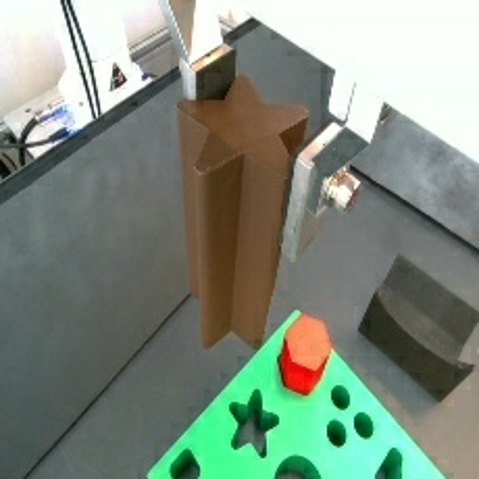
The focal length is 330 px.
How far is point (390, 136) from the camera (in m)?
0.590
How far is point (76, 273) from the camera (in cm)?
40.8
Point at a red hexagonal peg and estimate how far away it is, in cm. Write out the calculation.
Location: (303, 359)
Endpoints: (285, 347), (326, 362)
Apparent size = √((326 - 285)² + (362 - 347)²) = 44 px
Actual size ≈ 4.4 cm
Distance from the camera = focal length × actual size / apparent size = 330 × 4.4 / 44 = 33.0 cm
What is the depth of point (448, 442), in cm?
39.5
